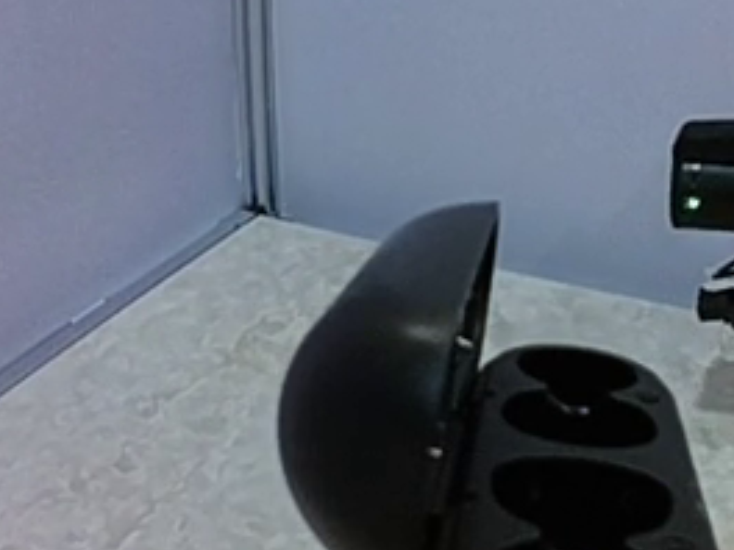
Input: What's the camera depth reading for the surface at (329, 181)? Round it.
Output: By my estimate, the surface at (329, 181) is 1.04 m from the camera.
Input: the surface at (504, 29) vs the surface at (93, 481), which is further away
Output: Of the surface at (504, 29) and the surface at (93, 481), the one sitting further away is the surface at (504, 29).
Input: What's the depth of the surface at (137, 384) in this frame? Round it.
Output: Measured from the camera, the surface at (137, 384) is 0.74 m away.
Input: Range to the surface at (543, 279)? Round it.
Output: The camera's distance to the surface at (543, 279) comes out to 0.87 m.
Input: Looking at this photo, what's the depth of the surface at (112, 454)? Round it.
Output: The camera's distance to the surface at (112, 454) comes out to 0.66 m.
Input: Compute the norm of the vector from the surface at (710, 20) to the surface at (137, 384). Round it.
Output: Between the surface at (710, 20) and the surface at (137, 384), the distance is 0.57 m.
